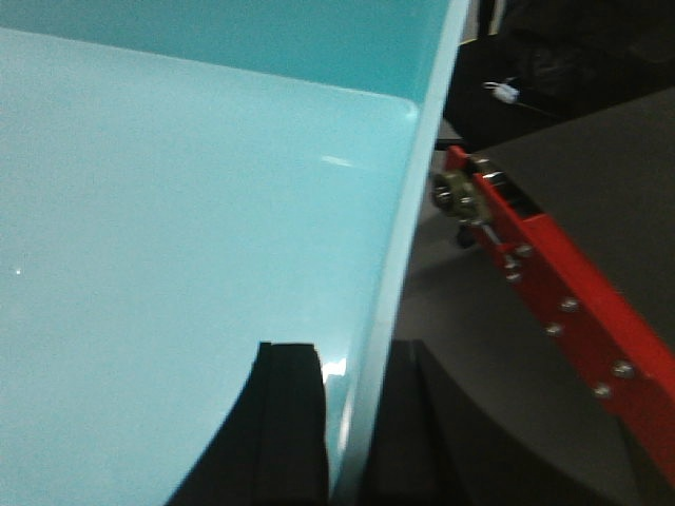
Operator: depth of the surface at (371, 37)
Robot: 0.209 metres
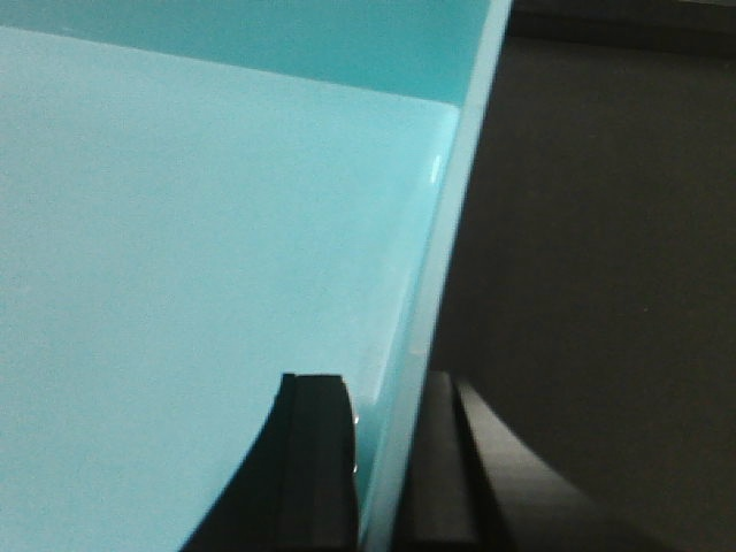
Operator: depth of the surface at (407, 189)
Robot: 0.214 metres
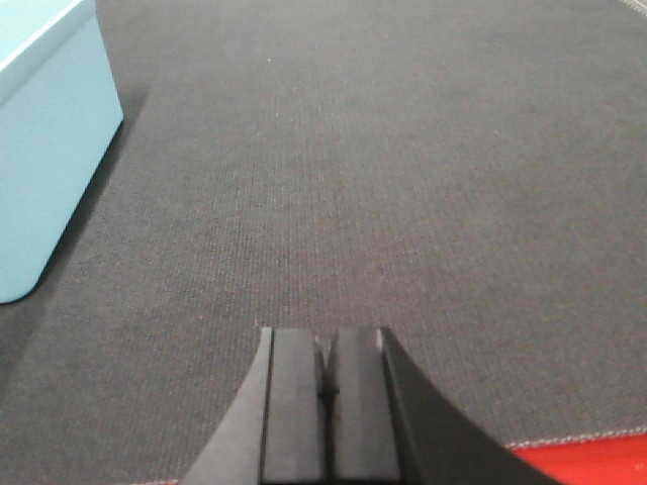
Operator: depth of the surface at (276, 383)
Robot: 0.092 metres
